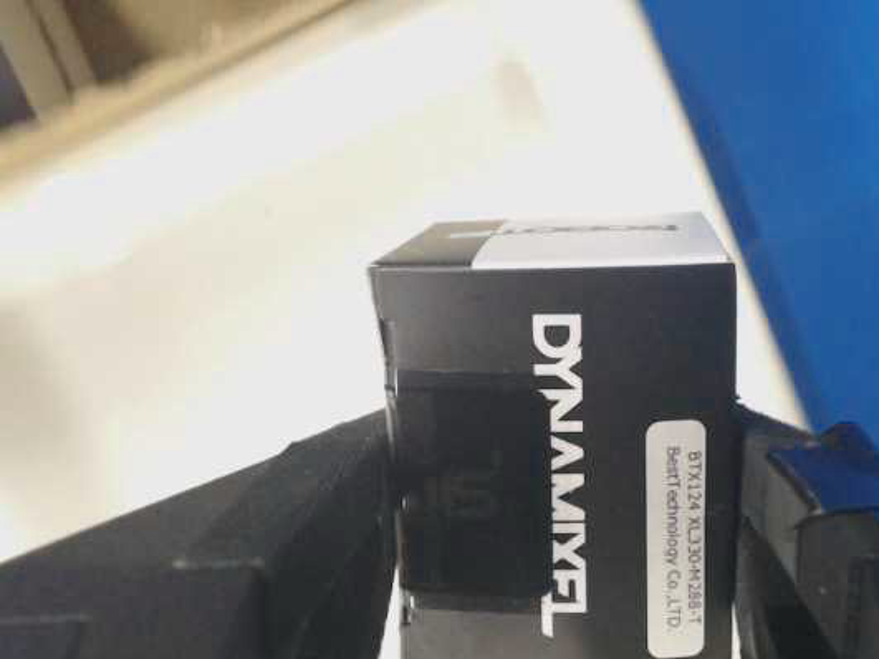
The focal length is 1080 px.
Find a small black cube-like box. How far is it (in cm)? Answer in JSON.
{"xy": [560, 351], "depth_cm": 13.2}
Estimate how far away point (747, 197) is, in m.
0.303
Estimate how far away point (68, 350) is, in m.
0.295
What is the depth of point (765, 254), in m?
0.308
